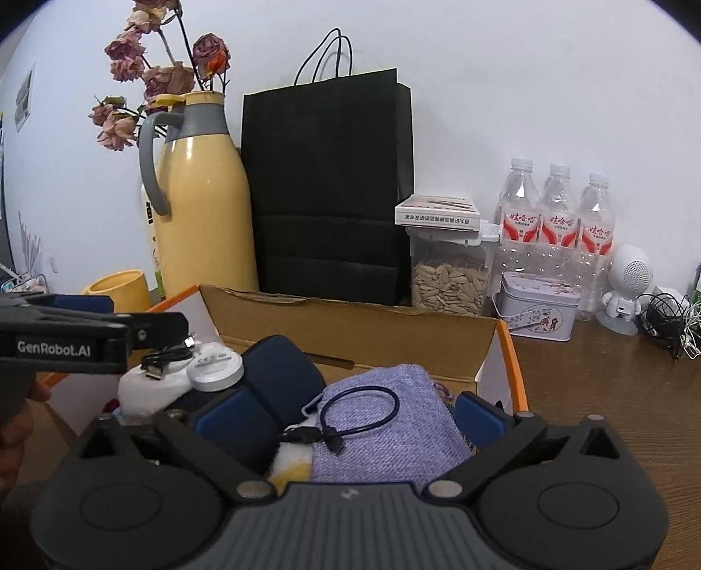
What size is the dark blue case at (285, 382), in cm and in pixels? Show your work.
Real span ≈ 6.1 cm
Edges: (255, 343), (304, 406)
Apparent span = √((304 - 255)² + (406 - 343)²) = 80 px
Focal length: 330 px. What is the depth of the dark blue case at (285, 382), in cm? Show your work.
Depth = focal length · real span / apparent span = 330 · 6.1 / 80 = 25.2 cm
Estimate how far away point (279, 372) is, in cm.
23.5
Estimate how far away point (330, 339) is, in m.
0.321
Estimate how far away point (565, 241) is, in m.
0.381
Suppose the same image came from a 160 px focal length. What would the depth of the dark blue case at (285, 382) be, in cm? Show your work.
Depth = focal length · real span / apparent span = 160 · 6.1 / 80 = 12.2 cm
